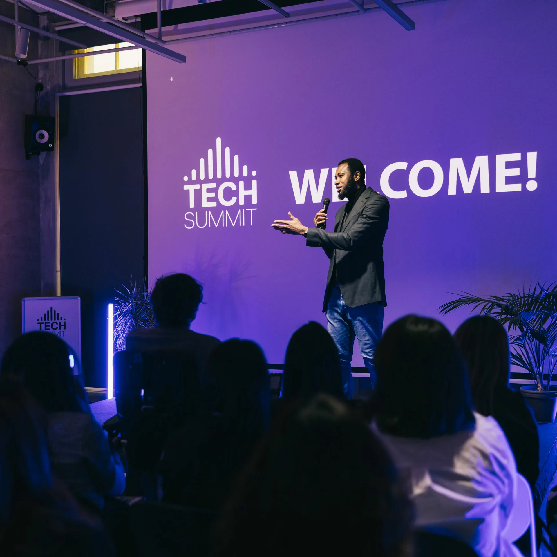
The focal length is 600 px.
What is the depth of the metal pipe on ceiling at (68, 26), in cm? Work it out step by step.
Opposite edges: (53, 29), (82, 24)
True span: about 32.4 cm
Apparent span = sqrt((82 - 53)^2 + (29 - 24)^2) = 29 px
Depth = focal length * true span / apparent span = 600 * 32.4 / 29 = 670.3 cm
